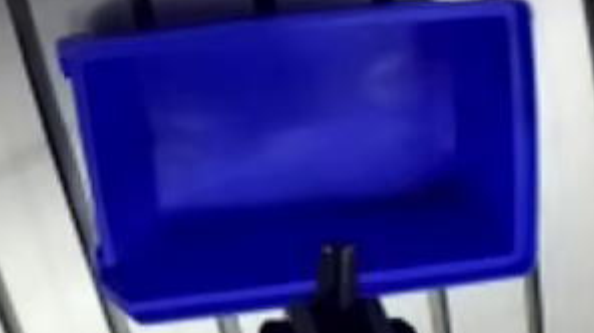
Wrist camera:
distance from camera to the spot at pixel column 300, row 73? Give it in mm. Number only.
327

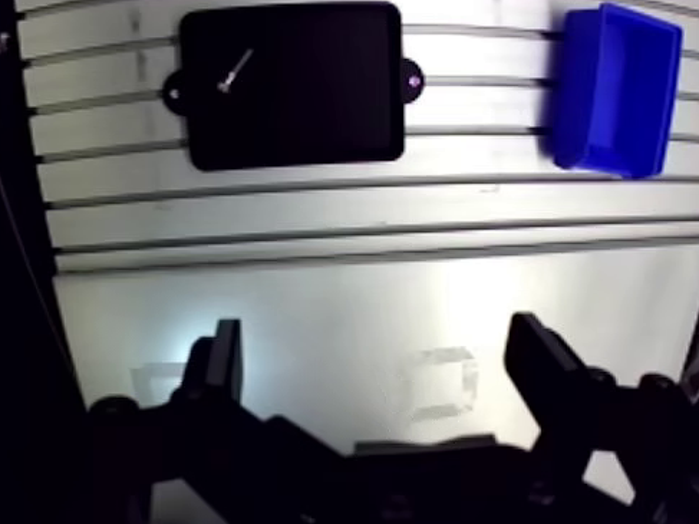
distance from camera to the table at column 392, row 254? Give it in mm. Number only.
567

